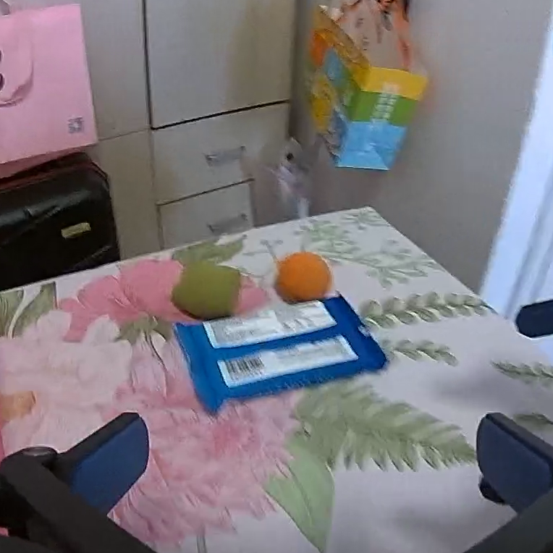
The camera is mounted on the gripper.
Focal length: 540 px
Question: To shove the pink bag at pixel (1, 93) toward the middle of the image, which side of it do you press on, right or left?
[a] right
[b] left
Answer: [b] left

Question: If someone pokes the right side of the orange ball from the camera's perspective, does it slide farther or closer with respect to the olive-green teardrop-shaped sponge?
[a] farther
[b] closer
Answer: [b] closer

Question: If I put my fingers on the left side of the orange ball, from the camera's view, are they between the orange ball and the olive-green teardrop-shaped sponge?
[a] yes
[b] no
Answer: [a] yes

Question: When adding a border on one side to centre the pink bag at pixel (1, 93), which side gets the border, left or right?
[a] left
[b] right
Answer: [a] left

